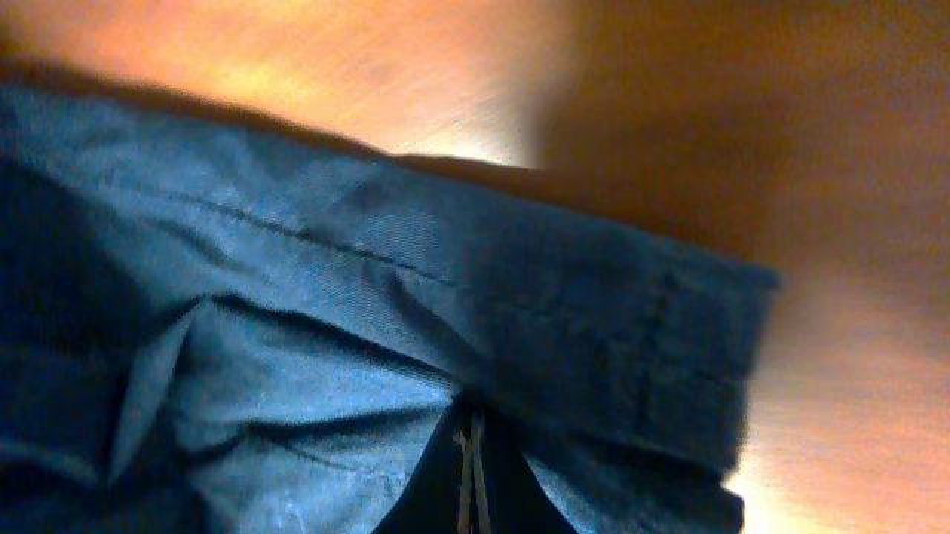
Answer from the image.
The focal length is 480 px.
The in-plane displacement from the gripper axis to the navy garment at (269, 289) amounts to 4.5 cm left and 2.1 cm up.
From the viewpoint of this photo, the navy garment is 10.7 cm away.
